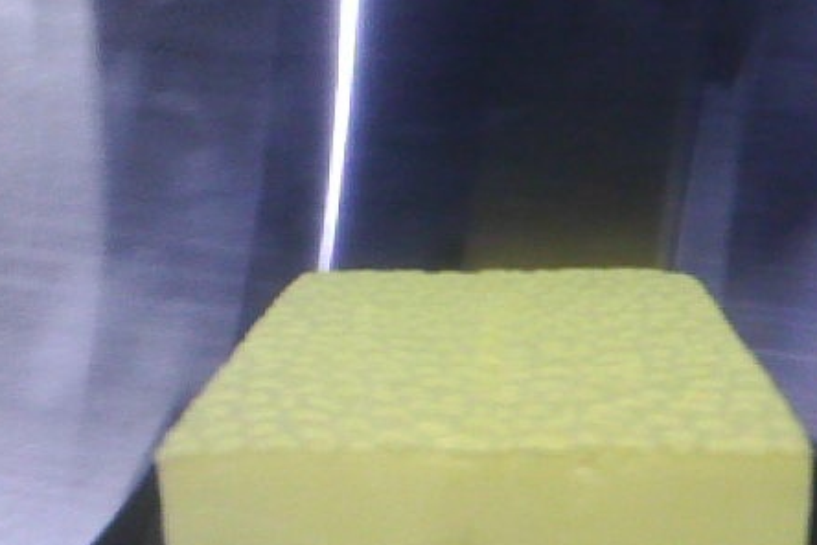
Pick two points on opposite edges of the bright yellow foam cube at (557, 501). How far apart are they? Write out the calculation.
Actual span: about 5.3 cm
Endpoints: (161, 501), (810, 501)
Span in pixels = 810 - 161 = 649 px
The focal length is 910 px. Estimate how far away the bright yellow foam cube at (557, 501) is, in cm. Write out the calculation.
Distance from the camera = focal length * actual span / span in pixels = 910 * 5.3 / 649 = 7.4 cm
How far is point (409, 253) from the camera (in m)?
0.210
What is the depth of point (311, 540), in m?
0.076
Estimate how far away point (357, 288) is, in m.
0.108
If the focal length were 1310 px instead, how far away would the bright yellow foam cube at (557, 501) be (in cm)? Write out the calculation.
Distance from the camera = focal length * actual span / span in pixels = 1310 * 5.3 / 649 = 10.7 cm
